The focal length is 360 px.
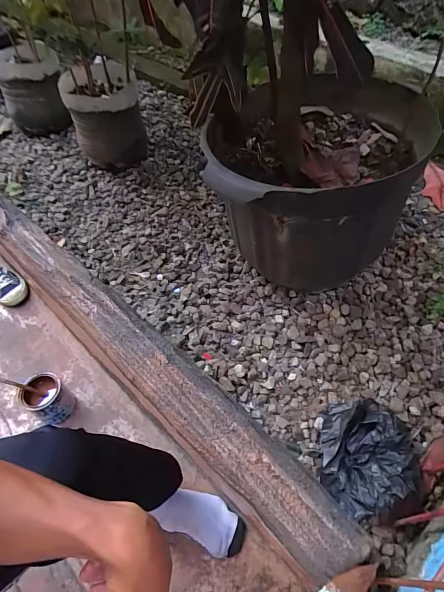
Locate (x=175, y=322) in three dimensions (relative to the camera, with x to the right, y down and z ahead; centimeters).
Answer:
(-11.3, 6.5, 87.0)

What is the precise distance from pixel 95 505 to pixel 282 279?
0.561 m

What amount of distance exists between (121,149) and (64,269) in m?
0.578

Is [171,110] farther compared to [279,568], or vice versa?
[171,110]

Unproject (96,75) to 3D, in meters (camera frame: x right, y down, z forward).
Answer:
(-0.419, -0.739, 1.190)

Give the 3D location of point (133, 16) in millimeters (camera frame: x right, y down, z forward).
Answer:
(-430, -1353, 1720)

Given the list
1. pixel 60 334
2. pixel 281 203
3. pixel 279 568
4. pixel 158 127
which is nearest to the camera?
pixel 281 203

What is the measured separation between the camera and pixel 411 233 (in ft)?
3.306

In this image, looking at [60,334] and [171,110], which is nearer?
[60,334]

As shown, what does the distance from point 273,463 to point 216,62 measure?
660 millimetres

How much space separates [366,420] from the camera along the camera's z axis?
65.9 centimetres

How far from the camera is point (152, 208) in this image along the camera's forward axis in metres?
1.178

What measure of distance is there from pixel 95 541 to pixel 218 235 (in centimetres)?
84.4

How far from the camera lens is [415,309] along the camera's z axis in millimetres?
848

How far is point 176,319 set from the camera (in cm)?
87.5

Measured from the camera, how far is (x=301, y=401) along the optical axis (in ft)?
2.494

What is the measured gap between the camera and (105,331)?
755mm

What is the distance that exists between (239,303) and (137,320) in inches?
10.71

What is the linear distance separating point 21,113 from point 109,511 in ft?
5.137

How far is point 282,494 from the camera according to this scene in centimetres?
54.9

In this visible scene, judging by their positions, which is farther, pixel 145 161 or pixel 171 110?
pixel 171 110

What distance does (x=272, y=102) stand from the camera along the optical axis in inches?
32.63

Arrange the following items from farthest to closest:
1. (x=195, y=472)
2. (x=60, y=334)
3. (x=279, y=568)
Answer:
1. (x=60, y=334)
2. (x=195, y=472)
3. (x=279, y=568)
